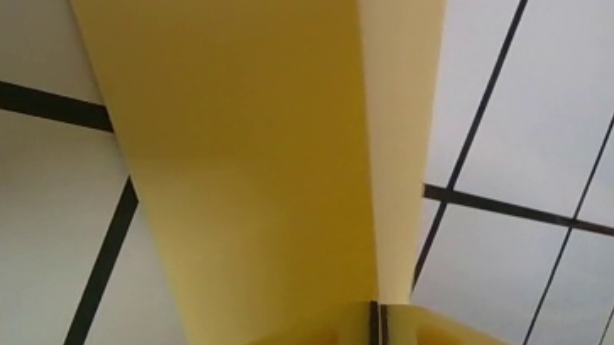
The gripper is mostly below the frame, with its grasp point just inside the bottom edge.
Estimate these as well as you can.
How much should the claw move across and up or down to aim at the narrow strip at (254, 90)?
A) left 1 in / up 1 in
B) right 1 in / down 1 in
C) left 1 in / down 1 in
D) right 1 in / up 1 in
A

